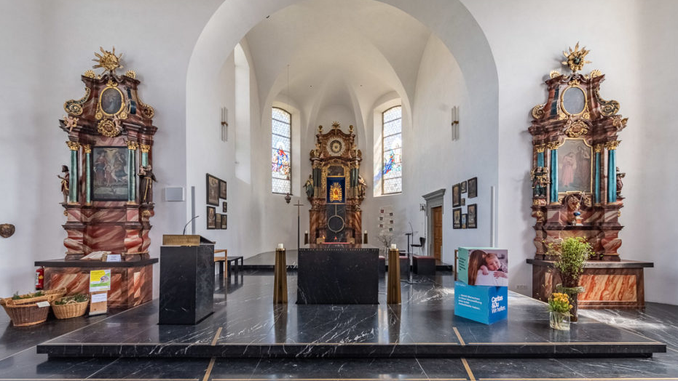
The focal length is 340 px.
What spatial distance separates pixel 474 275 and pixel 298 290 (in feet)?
7.81

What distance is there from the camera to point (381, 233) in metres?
14.4

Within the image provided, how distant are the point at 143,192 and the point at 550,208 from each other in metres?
6.96

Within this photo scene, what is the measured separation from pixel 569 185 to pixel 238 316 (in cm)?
587

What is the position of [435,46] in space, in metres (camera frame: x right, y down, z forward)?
(2.86, -4.31, 10.16)

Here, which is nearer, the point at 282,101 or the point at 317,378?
the point at 317,378

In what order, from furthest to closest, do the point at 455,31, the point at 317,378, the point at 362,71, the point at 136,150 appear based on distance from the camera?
1. the point at 362,71
2. the point at 455,31
3. the point at 136,150
4. the point at 317,378

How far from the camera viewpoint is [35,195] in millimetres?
6049

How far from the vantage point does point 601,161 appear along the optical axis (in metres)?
5.98

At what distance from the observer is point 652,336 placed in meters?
4.22

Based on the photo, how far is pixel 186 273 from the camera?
389cm

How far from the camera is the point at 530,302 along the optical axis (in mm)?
5121

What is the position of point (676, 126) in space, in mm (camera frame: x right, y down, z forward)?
(5907, -1116, 6002)

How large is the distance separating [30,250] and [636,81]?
11.4 metres

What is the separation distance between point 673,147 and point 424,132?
20.3ft

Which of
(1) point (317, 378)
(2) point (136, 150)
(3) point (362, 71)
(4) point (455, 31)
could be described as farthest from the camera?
(3) point (362, 71)

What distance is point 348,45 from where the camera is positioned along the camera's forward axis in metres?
11.9

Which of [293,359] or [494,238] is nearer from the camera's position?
[293,359]

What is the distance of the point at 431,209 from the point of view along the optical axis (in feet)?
35.6

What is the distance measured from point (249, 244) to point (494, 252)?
8.29m

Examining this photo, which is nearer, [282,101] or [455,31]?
[455,31]

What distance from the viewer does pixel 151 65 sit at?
6.14 m

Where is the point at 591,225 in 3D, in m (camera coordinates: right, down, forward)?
(4.44, 0.61, 6.02)
